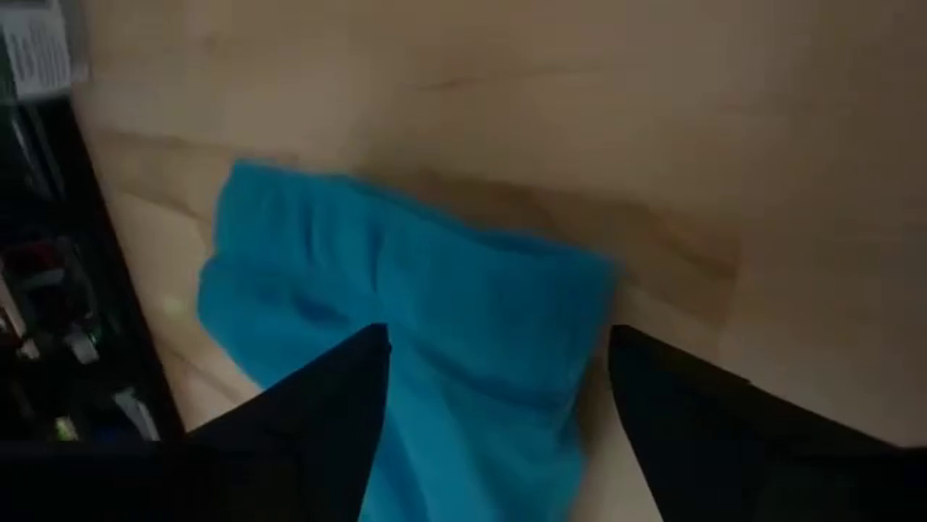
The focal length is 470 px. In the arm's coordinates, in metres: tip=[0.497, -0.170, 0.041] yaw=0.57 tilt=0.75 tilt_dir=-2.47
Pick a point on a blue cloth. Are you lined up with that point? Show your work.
Blue cloth: at (435, 334)
Where the gripper would land, going straight down: (549, 321)
Gap right in the image: about -0.033 m
Gap up in the image: about -0.013 m
Image right, in the arm's axes = (cos(yaw), sin(yaw)) = (cos(0.57), sin(0.57)) = (0.842, 0.540)
Image up, in the arm's axes = (-sin(yaw), cos(yaw)) = (-0.540, 0.842)
Move = gap right * image right + gap up * image up = -0.033 * (0.842, 0.540) + (-0.013) * (-0.540, 0.842) = (-0.021, -0.029) m
Target = tip + move = (0.497, -0.170) + (-0.021, -0.029) = (0.476, -0.199) m
Distance to move = sqrt((-0.021)^2 + (-0.029)^2) = 0.036 m
Lined up (within 0.02 m)? 0.036 >= 0.02, so no
